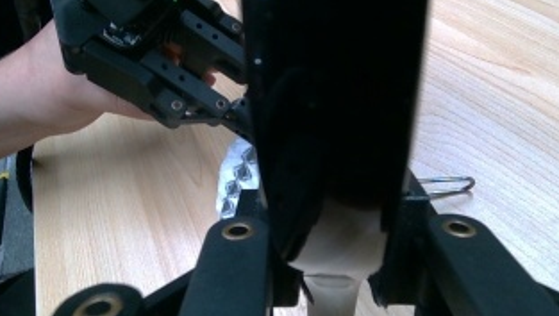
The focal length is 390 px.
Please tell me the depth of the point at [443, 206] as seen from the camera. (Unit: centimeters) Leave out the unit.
21.6
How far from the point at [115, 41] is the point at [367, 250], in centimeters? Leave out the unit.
16.1
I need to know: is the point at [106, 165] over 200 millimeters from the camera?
yes
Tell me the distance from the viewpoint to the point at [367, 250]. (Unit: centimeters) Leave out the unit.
6.4
